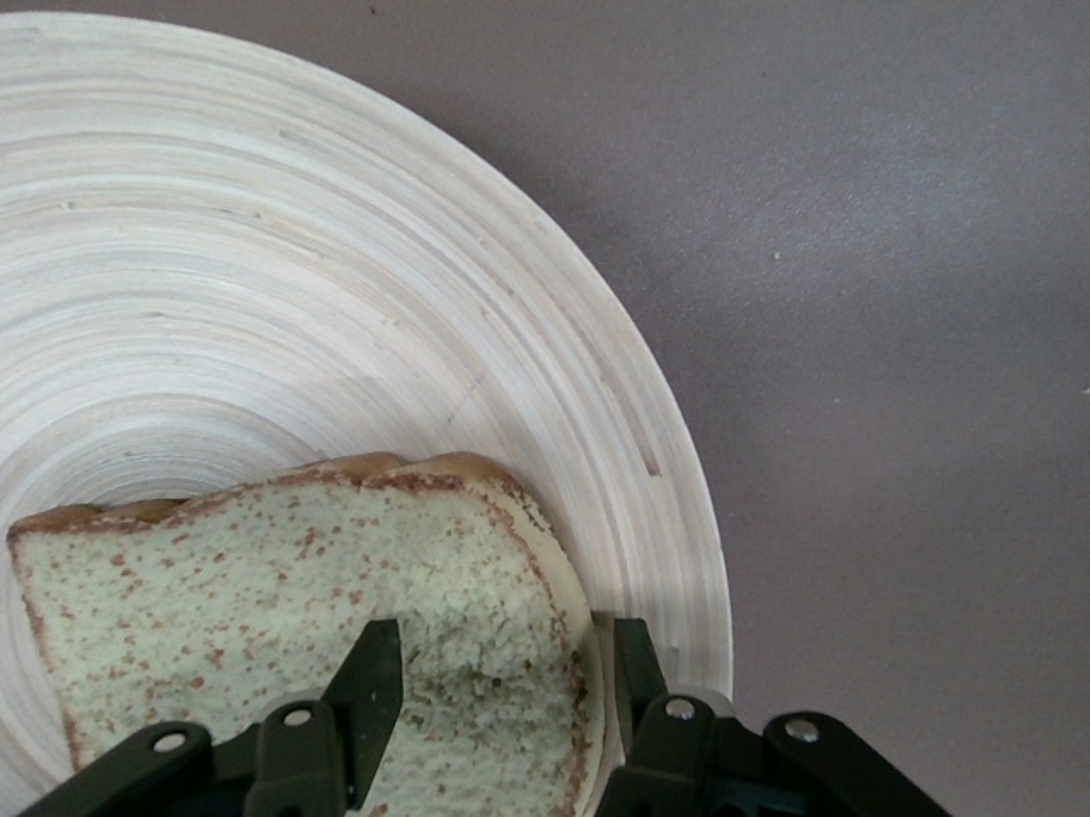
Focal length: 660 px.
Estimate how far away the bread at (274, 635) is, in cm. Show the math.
Actual span ≈ 13.6 cm
Edges: (35, 638), (594, 633)
Span in pixels = √((594 - 35)² + (638 - 633)²) = 559 px
Depth = focal length · actual span / span in pixels = 660 · 13.6 / 559 = 16.1 cm
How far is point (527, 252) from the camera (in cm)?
14.3
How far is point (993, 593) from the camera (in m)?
0.187
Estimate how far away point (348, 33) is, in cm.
18.2
